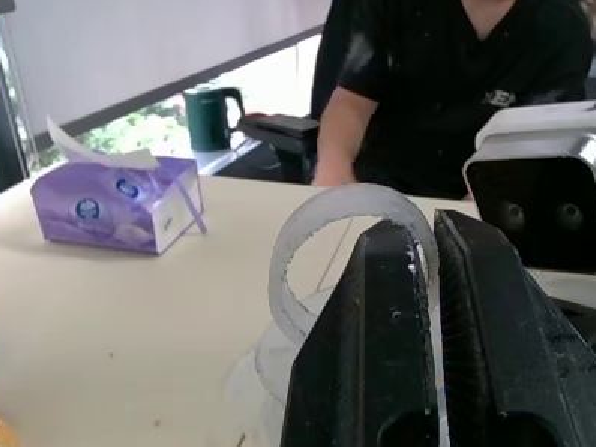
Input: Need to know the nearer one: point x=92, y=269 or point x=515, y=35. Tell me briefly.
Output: Of point x=515, y=35 and point x=92, y=269, the one nearer the lens is point x=92, y=269.
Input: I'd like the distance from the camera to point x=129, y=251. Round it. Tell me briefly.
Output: Looking through the camera, point x=129, y=251 is about 0.56 m away.
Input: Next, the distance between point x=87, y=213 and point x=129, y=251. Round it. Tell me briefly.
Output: The 3D distance between point x=87, y=213 and point x=129, y=251 comes to 0.05 m.
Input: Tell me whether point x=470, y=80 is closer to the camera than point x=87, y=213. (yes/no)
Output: No
